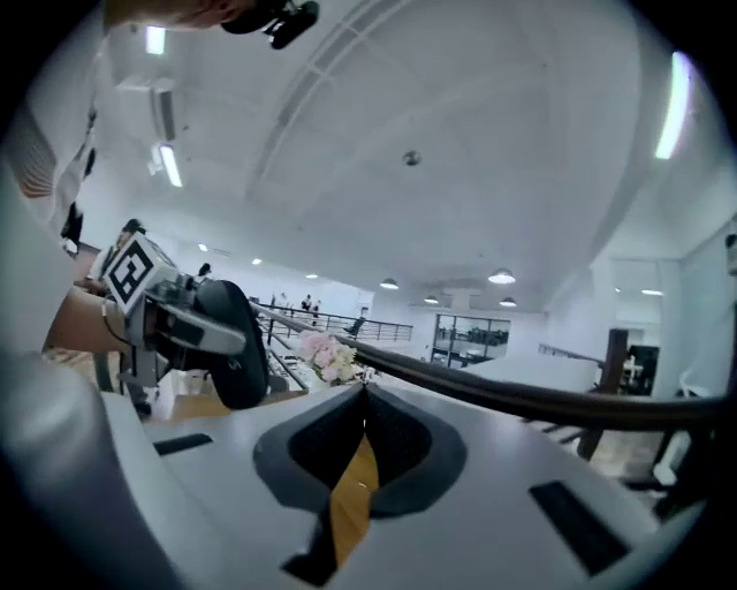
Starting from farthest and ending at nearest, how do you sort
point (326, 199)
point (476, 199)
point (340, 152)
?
point (326, 199) → point (476, 199) → point (340, 152)

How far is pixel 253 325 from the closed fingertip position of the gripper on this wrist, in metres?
0.153

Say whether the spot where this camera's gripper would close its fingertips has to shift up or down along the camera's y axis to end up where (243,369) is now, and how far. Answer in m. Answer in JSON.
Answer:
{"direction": "down", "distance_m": 0.026}

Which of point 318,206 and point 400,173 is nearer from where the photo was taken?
point 400,173

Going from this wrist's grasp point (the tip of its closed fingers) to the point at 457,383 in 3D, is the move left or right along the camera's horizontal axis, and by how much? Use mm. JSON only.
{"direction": "right", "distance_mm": 251}

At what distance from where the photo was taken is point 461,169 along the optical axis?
209.9cm

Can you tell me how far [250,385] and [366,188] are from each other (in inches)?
133.91

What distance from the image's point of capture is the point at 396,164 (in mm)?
2274

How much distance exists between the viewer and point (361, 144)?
6.678ft

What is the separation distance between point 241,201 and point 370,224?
3.056m

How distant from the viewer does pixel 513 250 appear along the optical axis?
3398 mm

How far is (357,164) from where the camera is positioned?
238.0 centimetres

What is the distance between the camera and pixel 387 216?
3.503 m

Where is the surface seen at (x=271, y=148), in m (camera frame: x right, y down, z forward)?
(-1.488, -2.308, 1.969)

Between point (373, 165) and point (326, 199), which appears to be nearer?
point (373, 165)

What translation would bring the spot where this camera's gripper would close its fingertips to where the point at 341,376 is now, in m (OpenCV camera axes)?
(-0.068, 0.171, 0.361)

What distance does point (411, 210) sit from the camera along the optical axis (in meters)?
3.197

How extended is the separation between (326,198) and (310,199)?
1.218ft

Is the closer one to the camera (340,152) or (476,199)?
(340,152)

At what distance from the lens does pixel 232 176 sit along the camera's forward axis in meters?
2.452

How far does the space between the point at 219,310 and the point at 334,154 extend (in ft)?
10.133

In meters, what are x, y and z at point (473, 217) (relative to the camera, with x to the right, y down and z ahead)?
(2.074, -1.580, 2.914)

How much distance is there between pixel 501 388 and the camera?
333 mm

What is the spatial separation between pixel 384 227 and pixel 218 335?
4.191 metres

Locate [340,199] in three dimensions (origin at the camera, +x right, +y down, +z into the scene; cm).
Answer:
(-56.1, -199.1, 323.2)

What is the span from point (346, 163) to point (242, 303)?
3113 mm

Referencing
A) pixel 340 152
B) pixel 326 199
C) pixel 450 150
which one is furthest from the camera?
pixel 326 199
